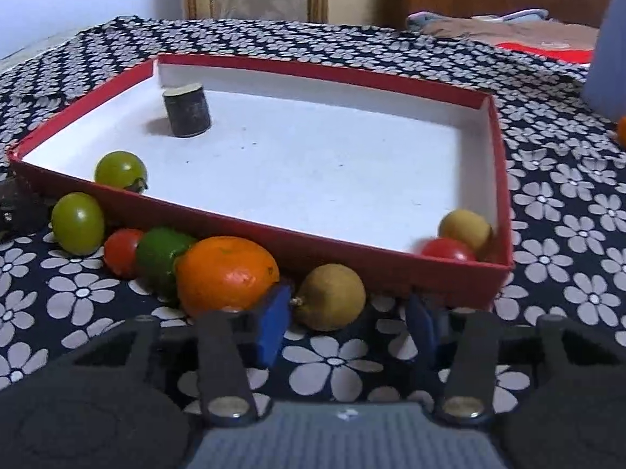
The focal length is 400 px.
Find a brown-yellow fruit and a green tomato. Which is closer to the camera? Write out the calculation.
Brown-yellow fruit: at (331, 294), depth ≈ 15.1 cm
Green tomato: at (78, 223), depth ≈ 17.9 cm
Depths: 15.1 < 17.9
Answer: brown-yellow fruit
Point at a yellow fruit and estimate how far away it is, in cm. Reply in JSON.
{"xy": [465, 227], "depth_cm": 19.0}
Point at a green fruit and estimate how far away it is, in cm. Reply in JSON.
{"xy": [161, 255], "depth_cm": 16.6}
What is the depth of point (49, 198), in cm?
21.3
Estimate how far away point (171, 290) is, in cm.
16.4
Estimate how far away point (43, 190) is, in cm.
21.1
